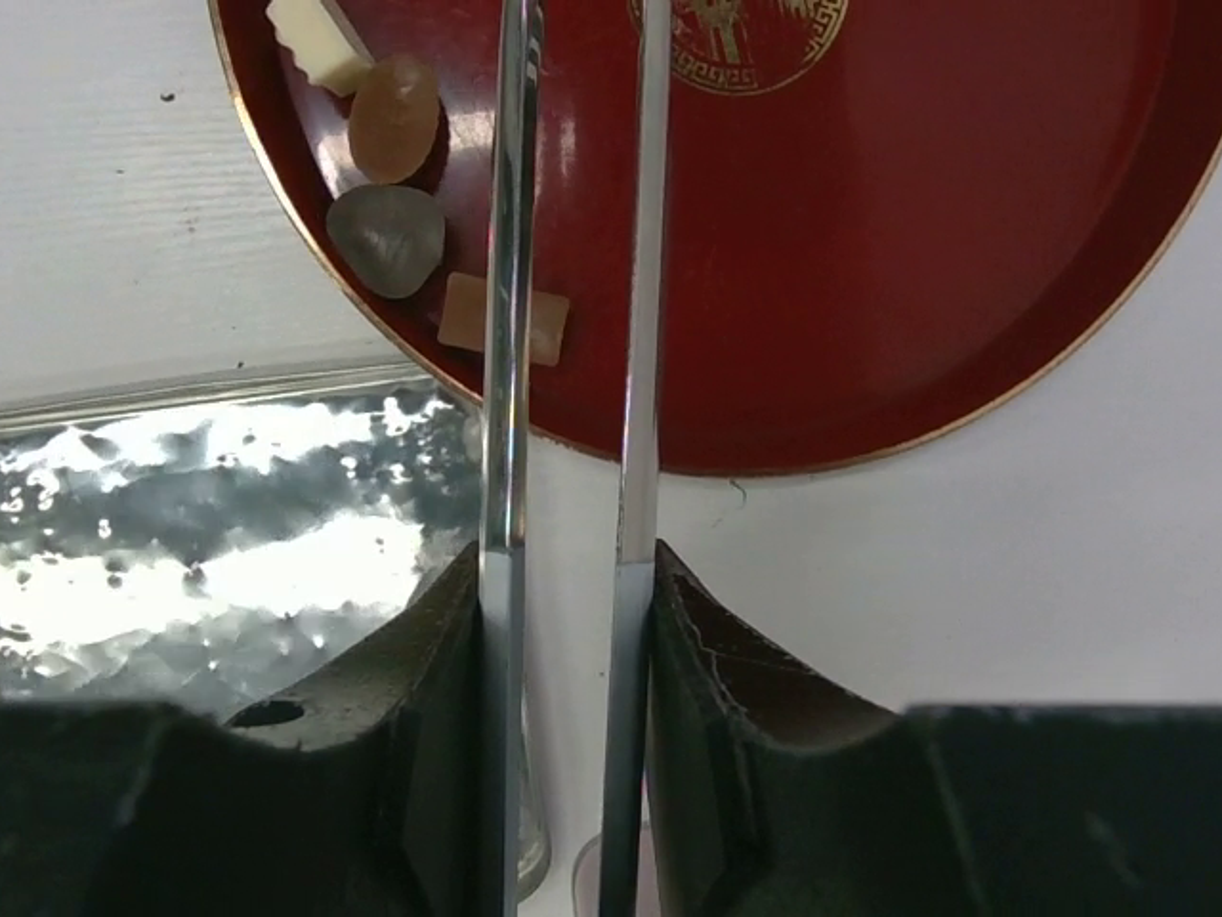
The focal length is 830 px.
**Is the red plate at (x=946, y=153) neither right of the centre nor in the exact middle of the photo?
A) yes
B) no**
B

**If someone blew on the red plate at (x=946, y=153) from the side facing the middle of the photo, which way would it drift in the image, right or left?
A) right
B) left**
A

